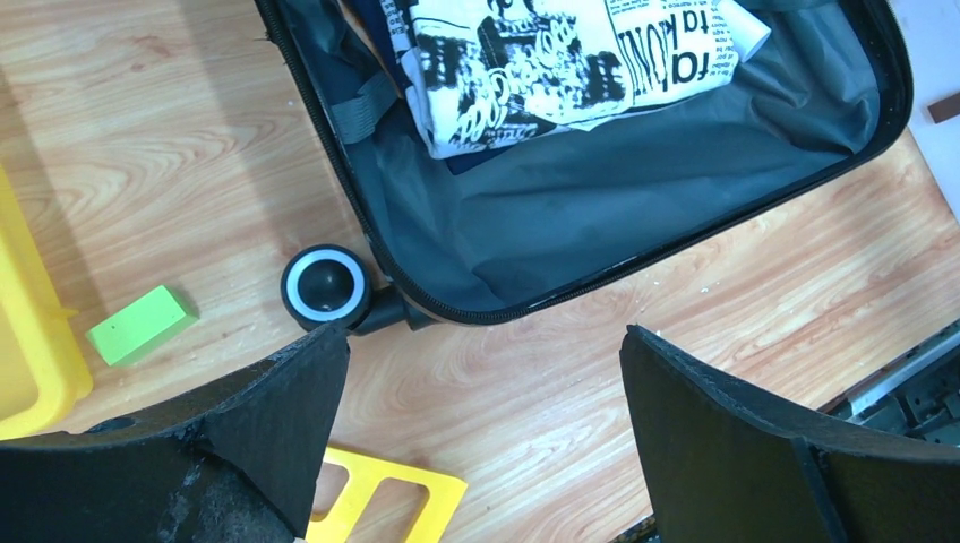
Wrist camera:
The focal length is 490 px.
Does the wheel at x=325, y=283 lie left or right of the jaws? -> Left, no doubt.
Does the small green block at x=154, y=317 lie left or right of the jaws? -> Left, no doubt.
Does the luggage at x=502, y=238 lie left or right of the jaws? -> Right, no doubt.
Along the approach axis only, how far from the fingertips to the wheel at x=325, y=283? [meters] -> Close to 0.105 meters.
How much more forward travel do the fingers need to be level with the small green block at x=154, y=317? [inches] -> That'd be 3.3 inches.
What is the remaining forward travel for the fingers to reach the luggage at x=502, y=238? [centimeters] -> 16.1 centimeters in the pointing direction.
